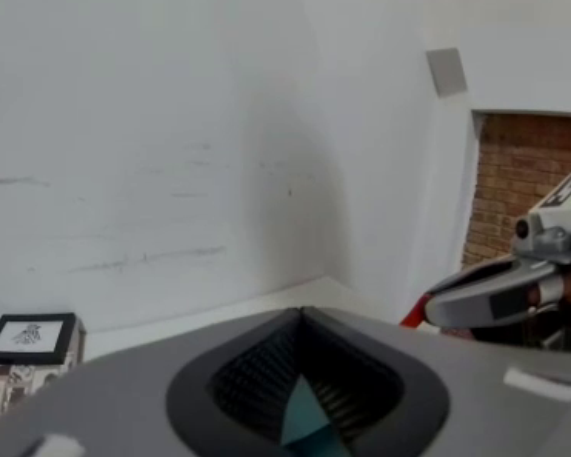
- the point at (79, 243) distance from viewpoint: 31cm.
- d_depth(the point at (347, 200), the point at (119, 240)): 30cm.
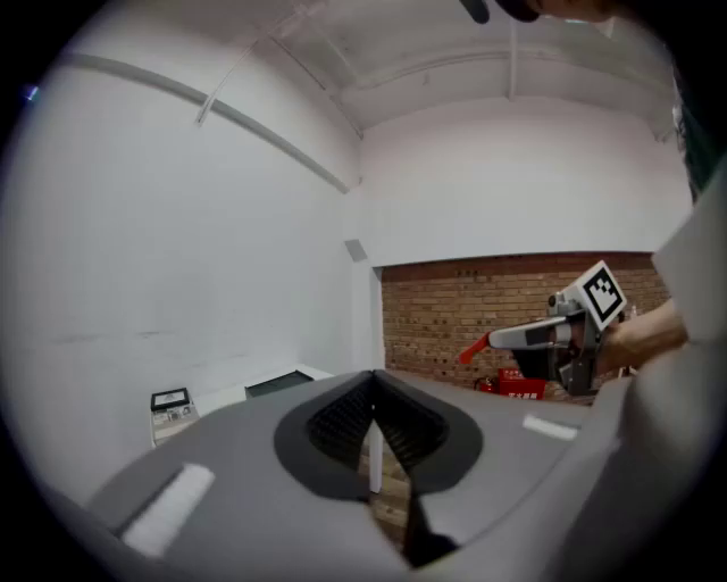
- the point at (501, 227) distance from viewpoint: 104cm.
